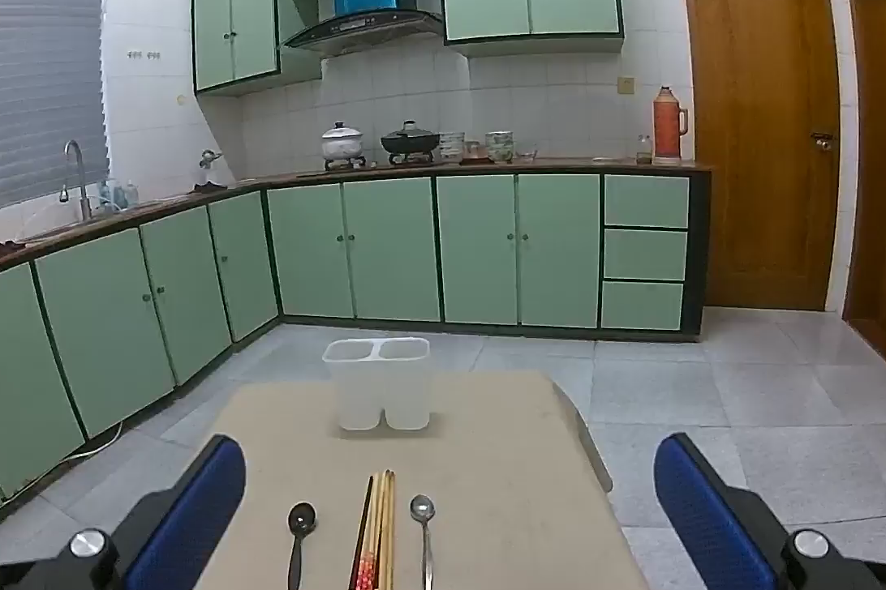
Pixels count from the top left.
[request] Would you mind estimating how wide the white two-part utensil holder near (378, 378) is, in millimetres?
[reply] 139 millimetres
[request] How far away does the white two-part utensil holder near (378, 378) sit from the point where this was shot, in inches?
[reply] 27.8 inches
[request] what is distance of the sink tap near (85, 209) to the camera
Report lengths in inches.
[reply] 68.8 inches
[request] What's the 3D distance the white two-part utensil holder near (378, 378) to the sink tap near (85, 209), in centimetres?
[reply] 191.3 centimetres
